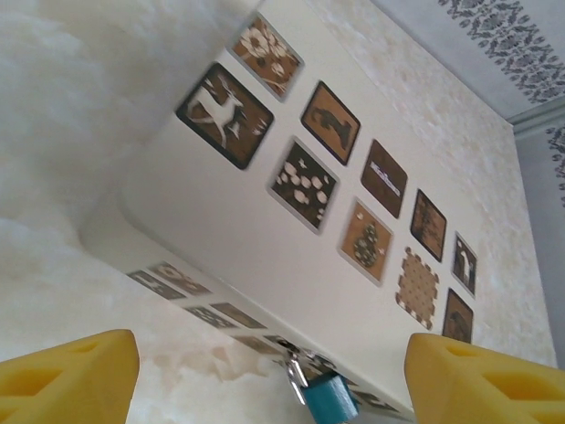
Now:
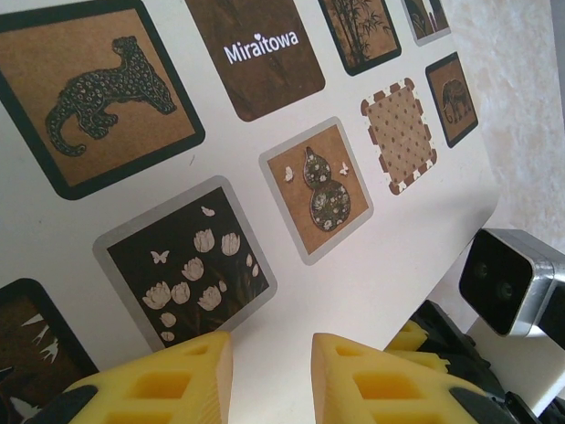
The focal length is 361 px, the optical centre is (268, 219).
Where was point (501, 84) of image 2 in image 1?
[476, 206]
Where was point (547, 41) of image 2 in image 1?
[517, 188]
